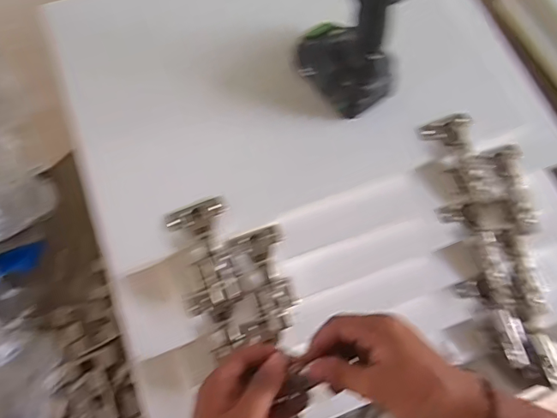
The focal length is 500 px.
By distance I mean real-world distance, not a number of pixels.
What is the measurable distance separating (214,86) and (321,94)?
140 mm

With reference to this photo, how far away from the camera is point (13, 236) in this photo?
1.980 feet

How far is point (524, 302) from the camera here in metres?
0.616

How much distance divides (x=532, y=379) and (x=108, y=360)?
0.515 meters

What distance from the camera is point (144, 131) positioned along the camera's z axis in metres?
0.622

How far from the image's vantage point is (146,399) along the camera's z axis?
1.856 ft

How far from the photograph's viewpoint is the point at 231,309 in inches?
22.05

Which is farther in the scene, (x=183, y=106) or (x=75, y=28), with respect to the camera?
(x=183, y=106)

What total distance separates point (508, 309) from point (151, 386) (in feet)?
1.434

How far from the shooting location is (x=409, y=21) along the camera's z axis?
2.117ft

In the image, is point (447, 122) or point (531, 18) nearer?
point (447, 122)

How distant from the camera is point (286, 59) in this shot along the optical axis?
626 mm

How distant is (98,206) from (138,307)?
0.126 m

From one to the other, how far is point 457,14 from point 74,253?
0.594m

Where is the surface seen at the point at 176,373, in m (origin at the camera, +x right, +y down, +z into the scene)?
(-0.114, 0.183, 0.567)

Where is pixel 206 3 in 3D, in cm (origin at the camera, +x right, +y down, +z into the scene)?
(-9.0, -26.0, 62.0)

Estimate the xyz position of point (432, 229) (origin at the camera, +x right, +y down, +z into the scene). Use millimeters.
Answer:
(185, 23, 600)

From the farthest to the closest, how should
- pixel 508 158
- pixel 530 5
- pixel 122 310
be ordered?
pixel 530 5 > pixel 508 158 > pixel 122 310

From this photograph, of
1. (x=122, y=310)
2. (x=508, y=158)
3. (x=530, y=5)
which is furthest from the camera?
(x=530, y=5)

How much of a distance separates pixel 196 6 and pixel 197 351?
419 millimetres

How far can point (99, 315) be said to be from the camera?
63.8cm

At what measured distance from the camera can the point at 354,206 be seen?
0.608m

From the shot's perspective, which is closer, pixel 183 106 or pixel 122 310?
pixel 122 310
